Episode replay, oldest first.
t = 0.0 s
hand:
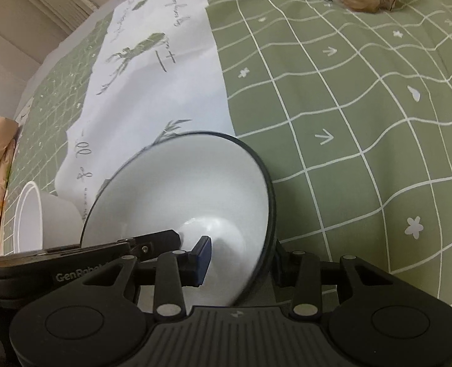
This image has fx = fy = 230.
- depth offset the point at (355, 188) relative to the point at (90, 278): 90 mm.
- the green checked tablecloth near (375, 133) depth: 155 mm.
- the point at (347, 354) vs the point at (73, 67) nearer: The point at (347, 354).
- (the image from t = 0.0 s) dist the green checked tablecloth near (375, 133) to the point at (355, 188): 49 mm.
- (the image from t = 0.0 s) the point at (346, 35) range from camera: 196 mm.
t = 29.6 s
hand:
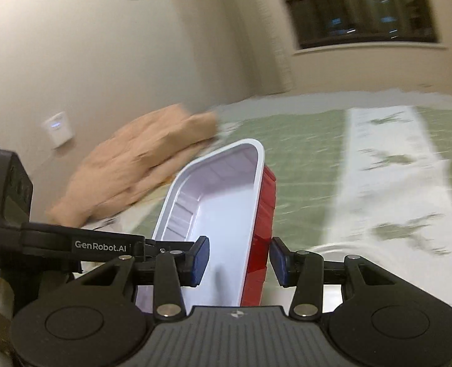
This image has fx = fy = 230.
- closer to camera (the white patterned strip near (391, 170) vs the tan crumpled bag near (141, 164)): The white patterned strip.
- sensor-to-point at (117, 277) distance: 71 mm.
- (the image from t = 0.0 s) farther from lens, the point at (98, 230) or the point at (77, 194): The point at (77, 194).
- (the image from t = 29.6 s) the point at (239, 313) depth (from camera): 55 mm.
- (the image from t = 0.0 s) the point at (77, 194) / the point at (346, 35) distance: 417 mm.
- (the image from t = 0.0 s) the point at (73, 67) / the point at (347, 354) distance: 795 mm.
